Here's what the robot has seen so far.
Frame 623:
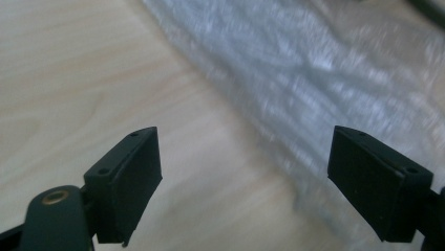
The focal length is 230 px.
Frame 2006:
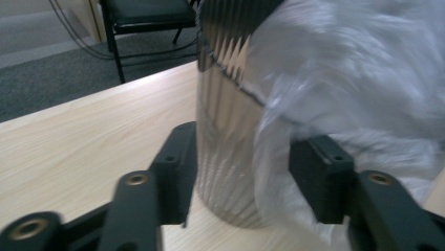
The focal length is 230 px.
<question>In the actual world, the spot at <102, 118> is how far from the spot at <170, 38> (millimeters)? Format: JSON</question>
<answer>{"value_mm": 1429}</answer>
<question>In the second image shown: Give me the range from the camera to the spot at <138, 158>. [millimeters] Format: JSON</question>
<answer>{"value_mm": 358}</answer>
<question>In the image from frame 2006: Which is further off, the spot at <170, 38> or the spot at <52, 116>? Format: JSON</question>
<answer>{"value": "spot at <170, 38>"}</answer>
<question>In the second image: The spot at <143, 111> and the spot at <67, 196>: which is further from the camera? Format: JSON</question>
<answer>{"value": "spot at <143, 111>"}</answer>
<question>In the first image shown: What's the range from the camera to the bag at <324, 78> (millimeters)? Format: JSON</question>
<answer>{"value_mm": 192}</answer>
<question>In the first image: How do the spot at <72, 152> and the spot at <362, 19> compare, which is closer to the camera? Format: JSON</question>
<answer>{"value": "spot at <72, 152>"}</answer>
